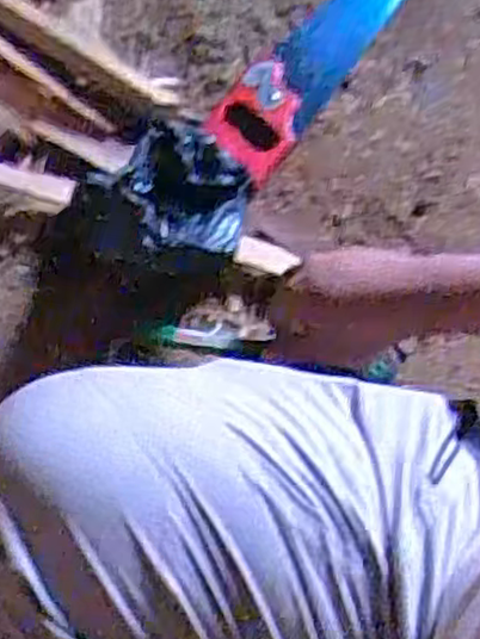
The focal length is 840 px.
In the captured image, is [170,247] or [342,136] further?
[342,136]

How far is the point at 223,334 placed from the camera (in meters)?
0.818

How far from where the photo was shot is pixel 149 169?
798mm

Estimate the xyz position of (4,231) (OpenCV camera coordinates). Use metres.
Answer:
(-0.235, -0.086, 0.830)

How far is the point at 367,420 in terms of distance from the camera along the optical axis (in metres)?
0.559

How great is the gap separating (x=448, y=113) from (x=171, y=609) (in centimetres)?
68.4

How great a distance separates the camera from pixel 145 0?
1.026 meters

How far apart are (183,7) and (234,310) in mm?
412

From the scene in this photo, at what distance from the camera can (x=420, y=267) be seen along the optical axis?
0.625 m

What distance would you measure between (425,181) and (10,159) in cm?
42.7

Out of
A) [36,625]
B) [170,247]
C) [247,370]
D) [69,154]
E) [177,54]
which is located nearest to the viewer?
[36,625]

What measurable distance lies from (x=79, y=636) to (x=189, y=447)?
0.123 m

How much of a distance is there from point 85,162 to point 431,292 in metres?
0.418

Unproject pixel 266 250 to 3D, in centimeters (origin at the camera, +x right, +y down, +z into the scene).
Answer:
(2.3, -6.3, 83.5)

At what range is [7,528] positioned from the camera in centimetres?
44.2

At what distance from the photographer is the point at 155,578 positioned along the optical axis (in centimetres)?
45.5

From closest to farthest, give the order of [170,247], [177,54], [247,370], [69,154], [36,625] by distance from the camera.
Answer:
[36,625], [247,370], [170,247], [69,154], [177,54]

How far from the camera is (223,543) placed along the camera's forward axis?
469mm

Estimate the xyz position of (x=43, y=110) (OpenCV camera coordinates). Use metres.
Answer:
(-0.203, -0.211, 0.874)

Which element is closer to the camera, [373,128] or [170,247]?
[170,247]

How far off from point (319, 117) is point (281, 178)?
3.66 inches

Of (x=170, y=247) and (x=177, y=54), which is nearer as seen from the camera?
(x=170, y=247)

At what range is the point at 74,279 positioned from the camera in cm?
79.6
